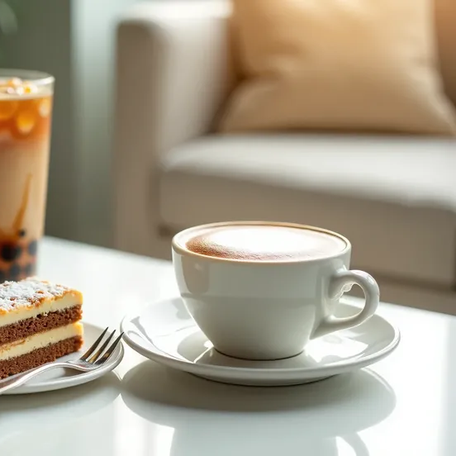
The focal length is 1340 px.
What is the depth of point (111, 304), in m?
0.901
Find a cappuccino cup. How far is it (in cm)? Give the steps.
Location: (266, 286)
Opposite edges: (175, 276), (378, 297)
Apparent span = sqrt((378 - 175)**2 + (297 - 276)**2) = 204 px
True span ~ 11.3 cm
Distance from the camera = focal length * true span / apparent span = 1340 * 11.3 / 204 = 74.2 cm
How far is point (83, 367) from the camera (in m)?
0.750
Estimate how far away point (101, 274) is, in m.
0.973
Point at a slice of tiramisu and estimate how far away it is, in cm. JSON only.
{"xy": [7, 327], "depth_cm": 75.0}
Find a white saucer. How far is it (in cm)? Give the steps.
Location: (205, 362)
Opposite edges: (125, 339), (393, 349)
Apparent span = sqrt((393 - 125)**2 + (349 - 339)**2) = 268 px
True span ~ 15.4 cm
Distance from the camera = focal length * true span / apparent span = 1340 * 15.4 / 268 = 77.0 cm
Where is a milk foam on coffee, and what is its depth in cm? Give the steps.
Location: (263, 243)
Opposite edges: (187, 241), (345, 244)
Apparent span = sqrt((345 - 187)**2 + (244 - 241)**2) = 158 px
True span ~ 9.1 cm
Distance from the camera = focal length * true span / apparent span = 1340 * 9.1 / 158 = 77.2 cm
